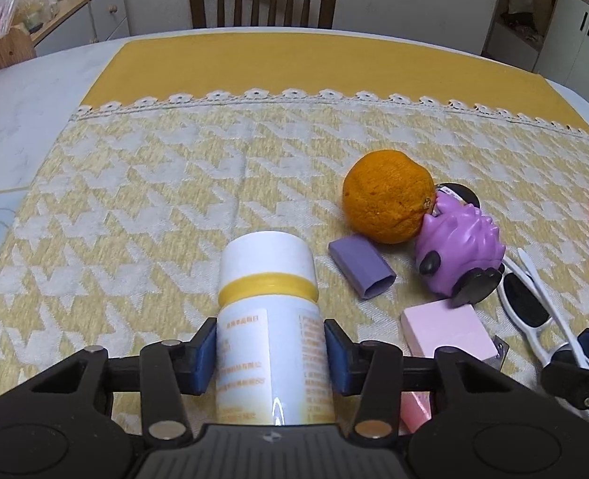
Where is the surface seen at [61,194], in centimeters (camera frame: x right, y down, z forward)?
(-17.0, -3.4, 21.6)

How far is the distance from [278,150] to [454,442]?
0.231 m

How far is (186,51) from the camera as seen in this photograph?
363 millimetres

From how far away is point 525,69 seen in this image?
2.049m

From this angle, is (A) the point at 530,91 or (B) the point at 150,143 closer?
(B) the point at 150,143

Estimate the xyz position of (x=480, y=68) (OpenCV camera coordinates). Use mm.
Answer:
(272, -244, 415)

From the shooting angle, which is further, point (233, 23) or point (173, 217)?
point (233, 23)

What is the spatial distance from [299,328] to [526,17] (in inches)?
130.15

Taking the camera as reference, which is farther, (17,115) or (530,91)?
(530,91)

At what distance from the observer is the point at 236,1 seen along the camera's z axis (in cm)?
87.2

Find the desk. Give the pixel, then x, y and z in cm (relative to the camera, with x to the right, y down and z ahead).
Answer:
(161, 192), at (-8.8, -3.2, 22.3)

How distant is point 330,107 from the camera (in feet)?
0.980

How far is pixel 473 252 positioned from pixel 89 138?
0.974 ft

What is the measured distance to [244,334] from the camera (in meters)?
0.117

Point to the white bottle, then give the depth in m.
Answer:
(269, 329), 0.117 m

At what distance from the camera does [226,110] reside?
0.285 m

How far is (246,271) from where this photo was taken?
0.134 metres

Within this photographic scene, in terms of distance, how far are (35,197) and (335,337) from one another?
9.34 inches

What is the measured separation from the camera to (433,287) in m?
0.174
